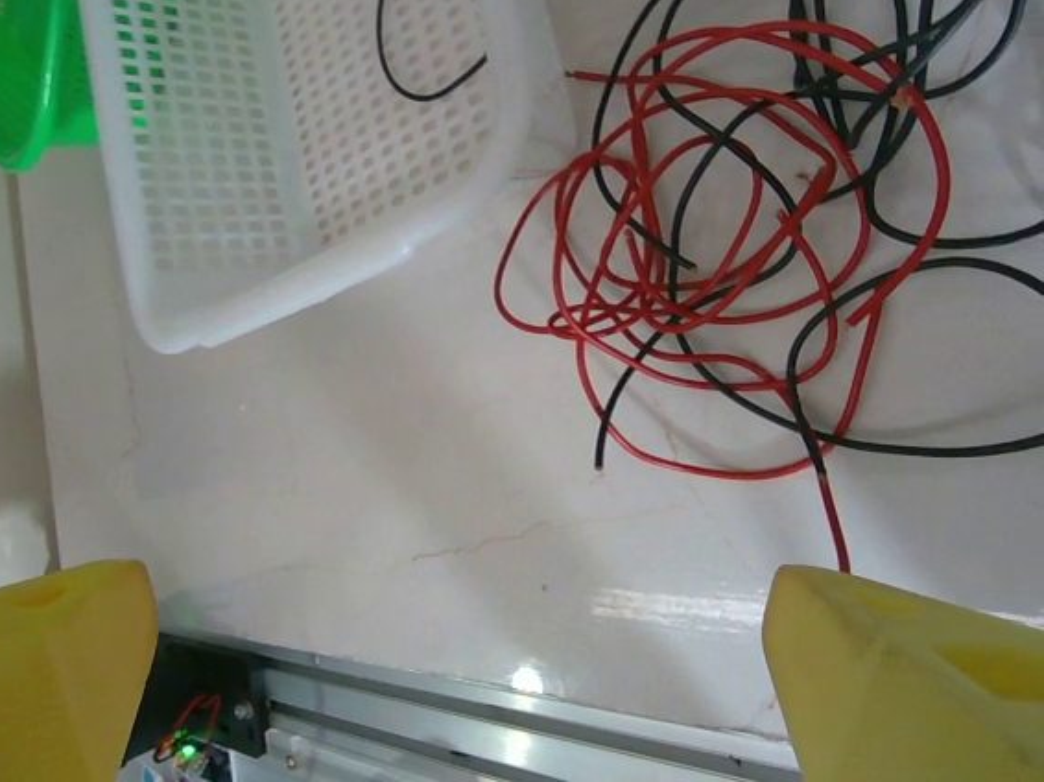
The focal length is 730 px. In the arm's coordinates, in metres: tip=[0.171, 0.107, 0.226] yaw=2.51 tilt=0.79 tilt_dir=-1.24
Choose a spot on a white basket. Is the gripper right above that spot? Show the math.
White basket: pixel (275, 177)
Spot straight below the gripper: (841, 413)
Gap right in the image: about -0.308 m
Gap up in the image: about 0.115 m
Image right, in the arm's axes = (cos(yaw), sin(yaw)) = (cos(2.51), sin(2.51)) = (-0.807, 0.590)
Image up, in the arm's axes = (-sin(yaw), cos(yaw)) = (-0.590, -0.807)
Move = gap right * image right + gap up * image up = -0.308 * (-0.807, 0.590) + 0.115 * (-0.590, -0.807) = (0.181, -0.275) m
Target = tip + move = (0.171, 0.107) + (0.181, -0.275) = (0.352, -0.168) m
Distance to move = sqrt(0.181^2 + (-0.275)^2) = 0.329 m
Lined up (within 0.02 m)? 0.329 >= 0.02, so no
